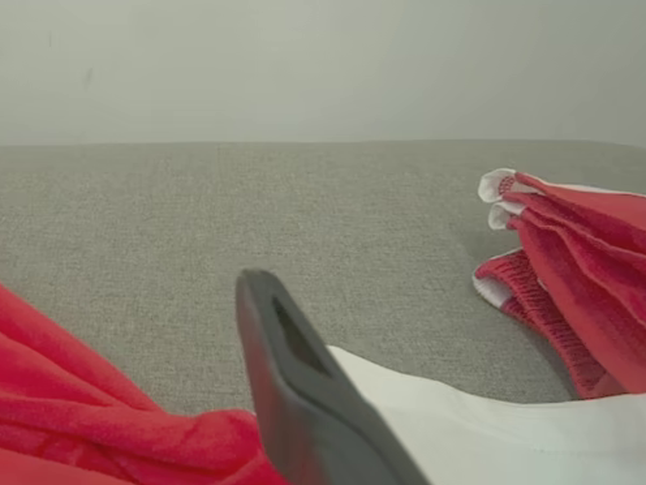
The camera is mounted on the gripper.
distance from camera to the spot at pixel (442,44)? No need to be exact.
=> 58 cm
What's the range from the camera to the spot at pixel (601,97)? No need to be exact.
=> 62 cm
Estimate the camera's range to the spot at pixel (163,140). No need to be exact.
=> 58 cm
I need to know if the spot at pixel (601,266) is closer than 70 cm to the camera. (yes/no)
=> yes
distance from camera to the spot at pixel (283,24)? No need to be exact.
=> 54 cm
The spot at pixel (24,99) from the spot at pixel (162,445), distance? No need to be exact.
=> 45 cm
